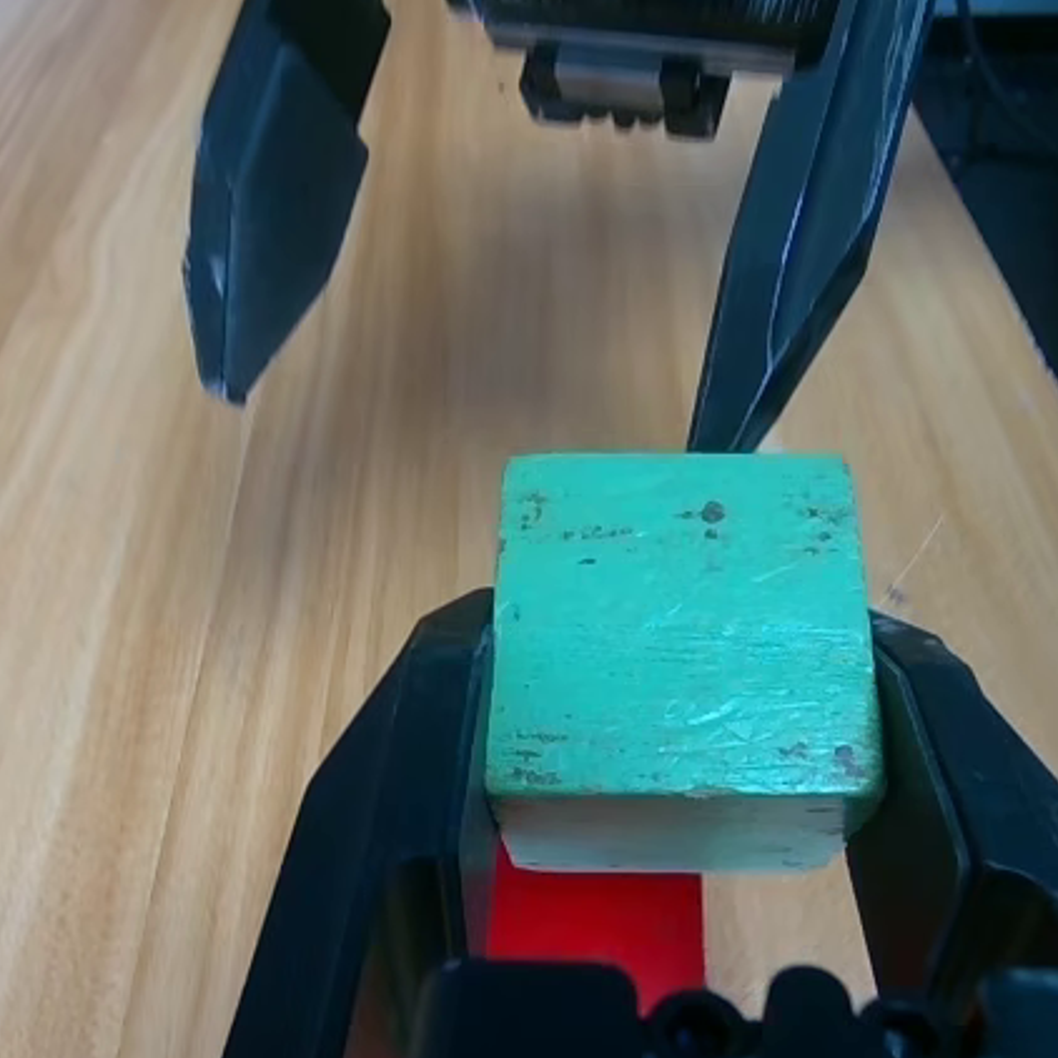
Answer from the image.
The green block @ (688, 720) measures 1.6 in across.
